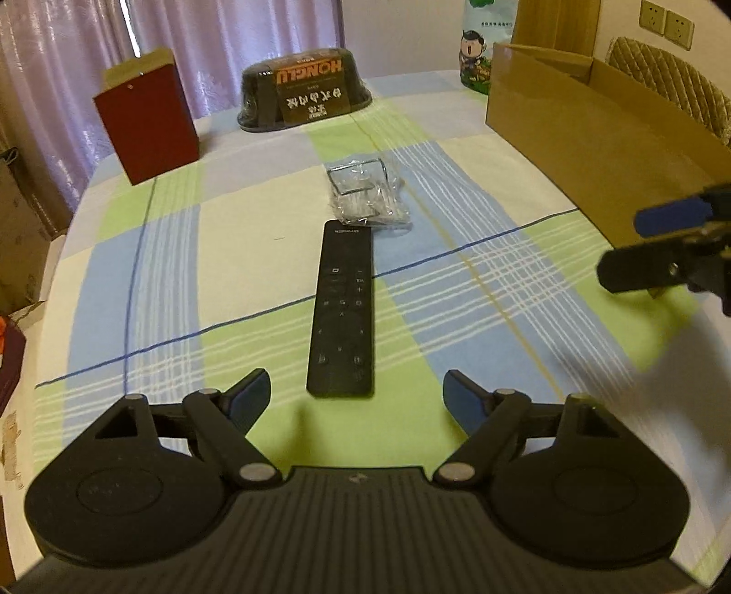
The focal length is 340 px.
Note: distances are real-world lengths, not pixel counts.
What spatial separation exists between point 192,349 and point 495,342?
21.5 centimetres

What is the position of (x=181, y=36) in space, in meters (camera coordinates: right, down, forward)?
(-0.667, -0.966, 0.883)

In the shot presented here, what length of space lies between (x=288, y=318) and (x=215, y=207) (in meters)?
0.17

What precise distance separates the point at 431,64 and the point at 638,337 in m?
0.83

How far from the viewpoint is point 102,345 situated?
229mm

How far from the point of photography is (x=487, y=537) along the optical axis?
4.2cm

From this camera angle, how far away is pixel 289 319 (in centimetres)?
24.0

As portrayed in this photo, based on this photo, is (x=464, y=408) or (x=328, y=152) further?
(x=328, y=152)

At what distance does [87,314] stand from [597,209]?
1.678 ft

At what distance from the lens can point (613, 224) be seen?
0.845 feet

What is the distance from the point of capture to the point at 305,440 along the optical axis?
0.610 ft

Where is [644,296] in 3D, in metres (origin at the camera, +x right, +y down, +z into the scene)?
(0.260, 0.004, 0.229)

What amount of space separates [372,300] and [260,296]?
87 millimetres

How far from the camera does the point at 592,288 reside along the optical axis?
24.0cm

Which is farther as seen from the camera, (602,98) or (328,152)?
(328,152)

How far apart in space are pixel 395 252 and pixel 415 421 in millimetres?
137

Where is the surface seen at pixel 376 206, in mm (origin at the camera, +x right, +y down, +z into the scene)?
(15, -71, 279)

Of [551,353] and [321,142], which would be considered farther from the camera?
[321,142]

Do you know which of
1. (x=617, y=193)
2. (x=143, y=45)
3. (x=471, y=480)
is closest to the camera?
(x=471, y=480)

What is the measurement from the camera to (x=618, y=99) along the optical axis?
33.7 centimetres

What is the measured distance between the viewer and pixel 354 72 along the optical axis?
42.8 cm

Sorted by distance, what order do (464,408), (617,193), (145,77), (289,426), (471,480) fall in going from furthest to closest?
(145,77) > (617,193) > (289,426) > (464,408) > (471,480)

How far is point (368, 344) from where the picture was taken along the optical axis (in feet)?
0.69
